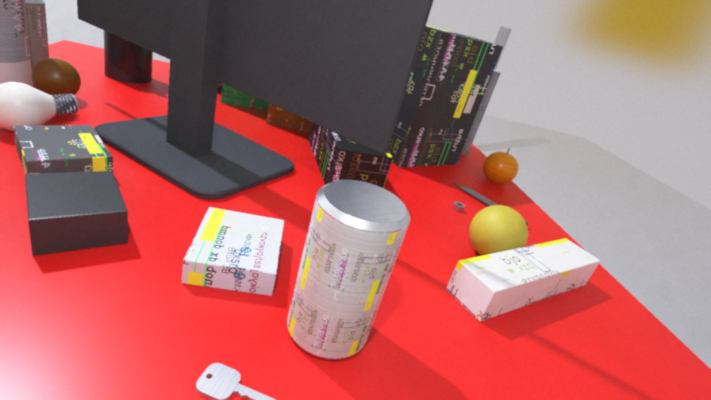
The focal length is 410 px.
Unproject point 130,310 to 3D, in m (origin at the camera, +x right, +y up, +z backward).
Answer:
(-0.165, -0.081, -0.302)

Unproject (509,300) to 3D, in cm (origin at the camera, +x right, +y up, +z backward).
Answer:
(15.1, -9.8, -40.4)

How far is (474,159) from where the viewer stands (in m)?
0.850

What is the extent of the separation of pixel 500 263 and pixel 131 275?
0.342 m

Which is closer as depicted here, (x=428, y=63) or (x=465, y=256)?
(x=465, y=256)

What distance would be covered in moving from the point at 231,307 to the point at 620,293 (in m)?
0.466

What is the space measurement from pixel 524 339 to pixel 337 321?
204mm

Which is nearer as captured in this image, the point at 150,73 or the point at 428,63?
the point at 428,63

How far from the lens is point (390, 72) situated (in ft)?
1.279

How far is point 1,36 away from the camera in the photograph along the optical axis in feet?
1.783

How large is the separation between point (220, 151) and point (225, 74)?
10.9cm

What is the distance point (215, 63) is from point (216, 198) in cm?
15.9

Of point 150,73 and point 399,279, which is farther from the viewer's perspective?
point 150,73

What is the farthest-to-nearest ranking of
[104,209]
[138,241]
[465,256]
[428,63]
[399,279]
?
[428,63], [465,256], [399,279], [138,241], [104,209]

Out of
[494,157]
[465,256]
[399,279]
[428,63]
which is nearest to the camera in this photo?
[399,279]

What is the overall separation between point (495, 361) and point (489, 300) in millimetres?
54

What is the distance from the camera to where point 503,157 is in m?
0.726

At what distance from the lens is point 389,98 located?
1.306ft

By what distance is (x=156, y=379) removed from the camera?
26.1 cm

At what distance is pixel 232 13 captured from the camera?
1.512 ft

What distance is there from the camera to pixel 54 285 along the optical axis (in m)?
0.305

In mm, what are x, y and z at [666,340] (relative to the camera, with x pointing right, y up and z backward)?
(335, -152, -444)

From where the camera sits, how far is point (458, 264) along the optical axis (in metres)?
0.409
